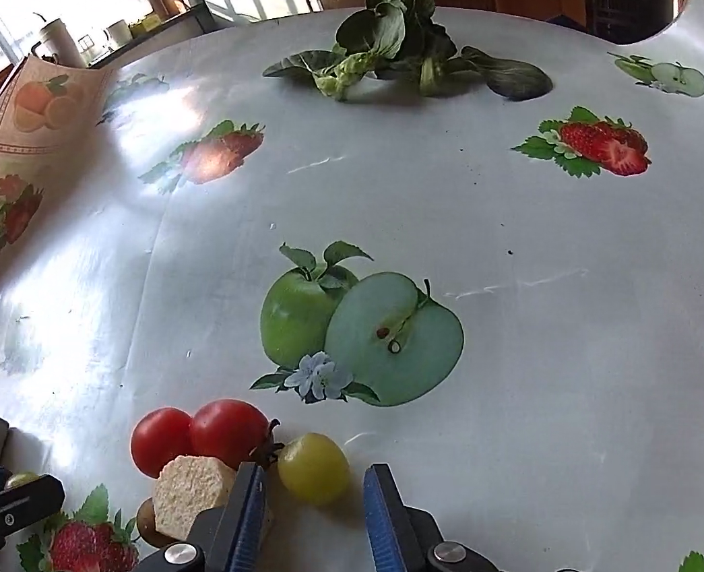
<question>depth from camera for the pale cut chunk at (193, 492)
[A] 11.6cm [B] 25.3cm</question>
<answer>A</answer>
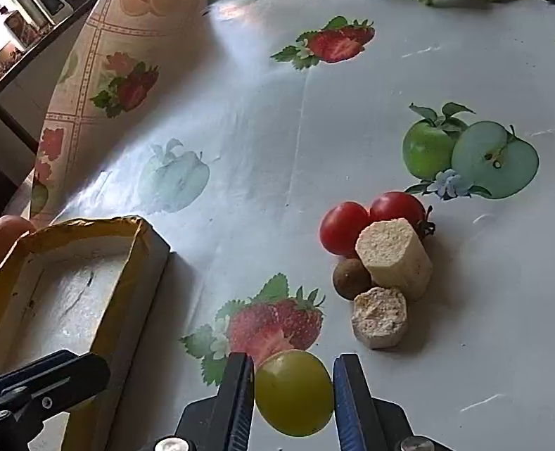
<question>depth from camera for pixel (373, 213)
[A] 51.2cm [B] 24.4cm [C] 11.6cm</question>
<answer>B</answer>
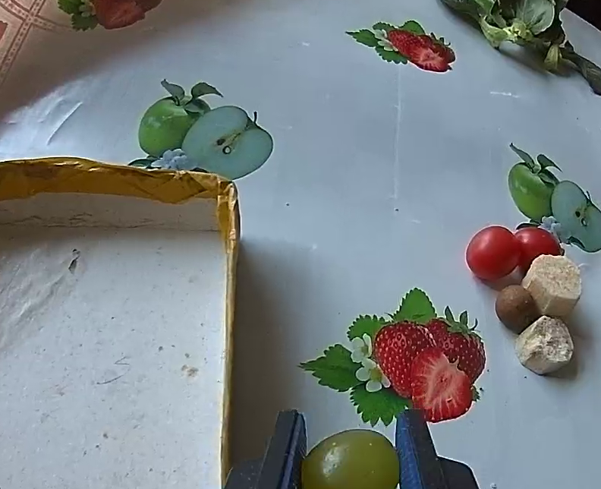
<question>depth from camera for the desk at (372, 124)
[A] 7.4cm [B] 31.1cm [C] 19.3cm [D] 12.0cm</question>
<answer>B</answer>
